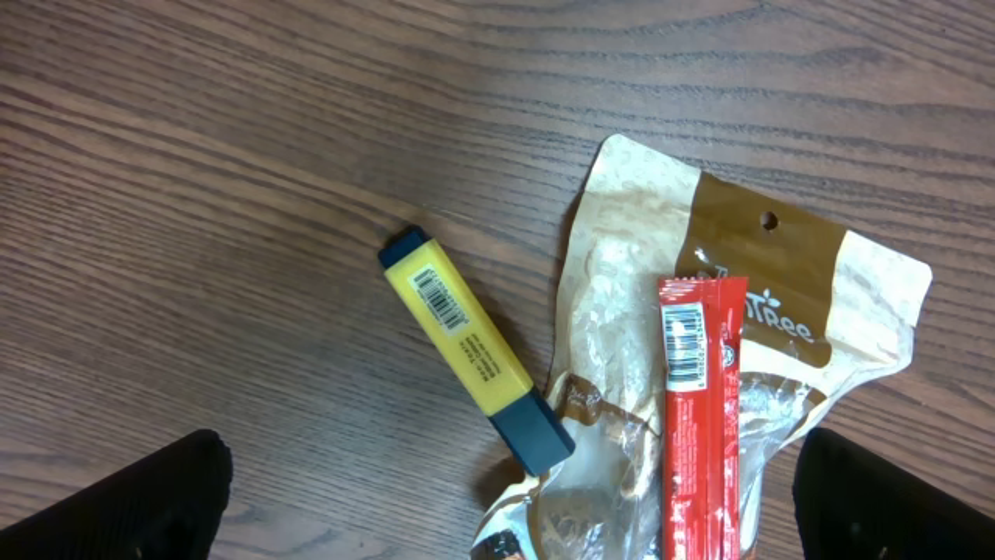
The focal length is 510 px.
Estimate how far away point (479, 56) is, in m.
0.20
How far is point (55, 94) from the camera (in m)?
0.20
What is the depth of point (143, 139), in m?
0.21
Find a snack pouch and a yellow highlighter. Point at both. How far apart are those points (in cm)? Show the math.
Snack pouch: at (669, 223), depth ~ 20.2 cm
Yellow highlighter: at (423, 277), depth ~ 20.4 cm
Offset across the image ~ 10.1 cm
Depth offset = 20.4 - 20.2 = 0.2 cm
Straight-line distance = sqrt(offset across the image**2 + depth offset**2) = sqrt(10.1**2 + 0.2**2) = 10.1 cm
